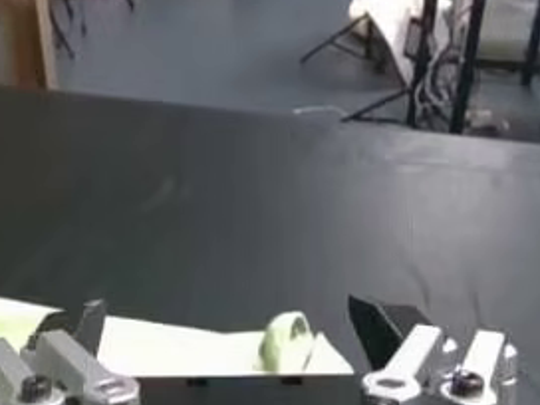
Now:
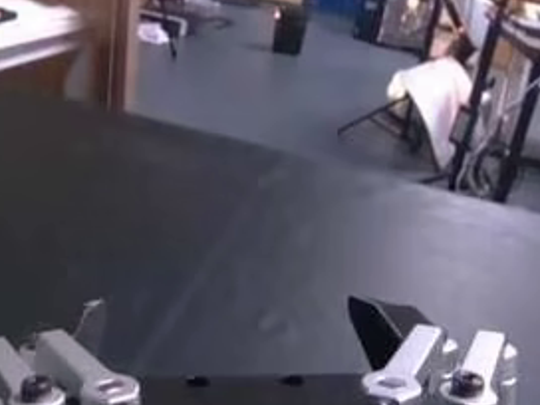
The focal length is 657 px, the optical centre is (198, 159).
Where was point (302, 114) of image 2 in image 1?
[266, 47]
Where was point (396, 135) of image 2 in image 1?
[359, 56]
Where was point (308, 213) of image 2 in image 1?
[174, 167]
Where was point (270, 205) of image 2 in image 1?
[137, 164]
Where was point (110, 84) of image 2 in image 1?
[32, 51]
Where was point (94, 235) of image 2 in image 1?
out of view
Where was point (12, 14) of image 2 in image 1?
out of view
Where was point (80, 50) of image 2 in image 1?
out of view
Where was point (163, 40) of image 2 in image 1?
out of view
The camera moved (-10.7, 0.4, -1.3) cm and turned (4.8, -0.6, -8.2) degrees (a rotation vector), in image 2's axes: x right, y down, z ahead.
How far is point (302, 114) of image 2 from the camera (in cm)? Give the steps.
Match in image 1: (266, 47)
Lens distortion: small
Corrected for the turn = (266, 47) rotated by (-4.8, 0.6, 8.2) degrees = (283, 114)
Parallax in x = 283 - 302 = -19 px
Pixels from centre = 283 - 198 = 85 px
Depth = (focal length · move right - pixels from centre · move ahead) / parallax = (657 · (-10.7) - 85 · (-1.3)) / (-19) = (-7029.9 - (-110.5)) / (-19) = -6919.4 / (-19) = 364.2 cm
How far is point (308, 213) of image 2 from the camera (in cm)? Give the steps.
Match in image 1: (174, 167)
Lens distortion: small
Corrected for the turn = (174, 167) rotated by (-4.8, 0.6, 8.2) degrees = (176, 219)
Parallax in x = 176 - 308 = -132 px
Pixels from centre = 176 - 198 = -22 px
Depth = (focal length · move right - pixels from centre · move ahead) / parallax = (657 · (-10.7) - (-22) · (-1.3)) / (-132) = (-7029.9 - 28.6) / (-132) = -7058.5 / (-132) = 53.5 cm
